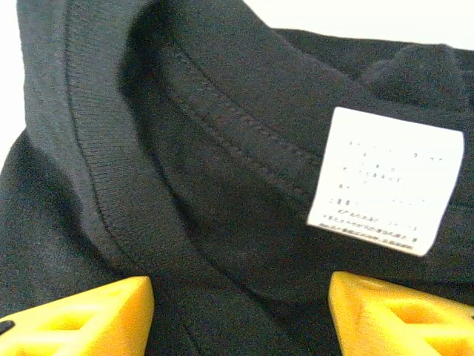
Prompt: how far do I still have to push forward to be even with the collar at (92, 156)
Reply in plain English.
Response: Still 0.3 inches.

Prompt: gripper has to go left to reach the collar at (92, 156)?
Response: yes

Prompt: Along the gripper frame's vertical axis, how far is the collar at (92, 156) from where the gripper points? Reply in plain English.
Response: Move 1.7 inches up.

